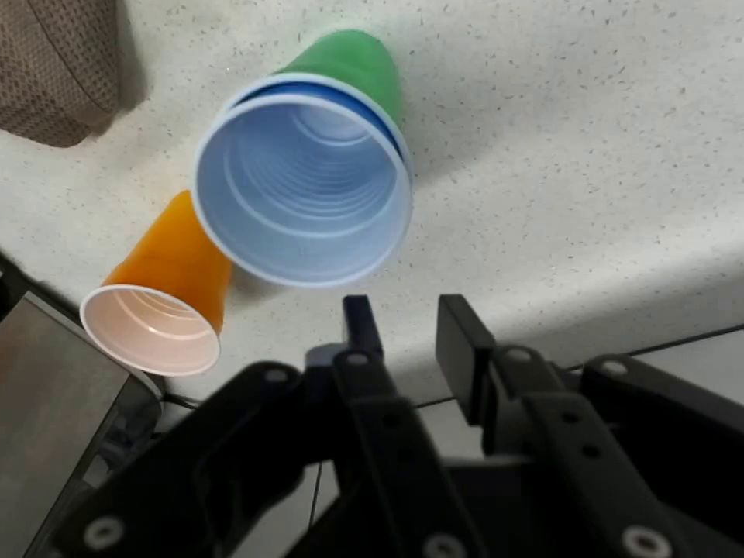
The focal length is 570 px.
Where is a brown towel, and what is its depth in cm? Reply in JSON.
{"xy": [9, 60], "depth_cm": 32.3}
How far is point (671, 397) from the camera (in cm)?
11.2
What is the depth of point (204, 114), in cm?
38.3
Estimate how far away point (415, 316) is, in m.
0.488
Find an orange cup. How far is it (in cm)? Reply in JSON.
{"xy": [147, 338], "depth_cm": 38.0}
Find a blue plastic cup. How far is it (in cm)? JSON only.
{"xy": [302, 177], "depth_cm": 30.1}
